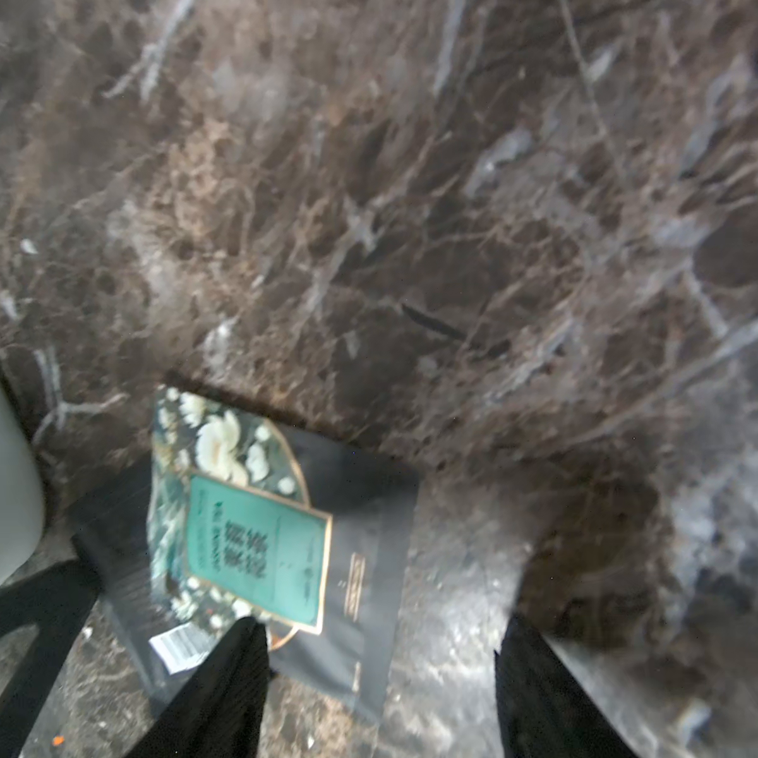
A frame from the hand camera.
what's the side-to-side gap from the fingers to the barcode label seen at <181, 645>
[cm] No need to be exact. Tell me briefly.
From here, 7 centimeters to the left.
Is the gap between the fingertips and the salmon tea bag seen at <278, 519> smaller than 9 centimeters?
yes
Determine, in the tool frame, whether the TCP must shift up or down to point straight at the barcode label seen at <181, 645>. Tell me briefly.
It's down in the gripper's frame.
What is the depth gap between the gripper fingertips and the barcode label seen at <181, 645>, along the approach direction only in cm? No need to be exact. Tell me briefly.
Approximately 4 centimeters.
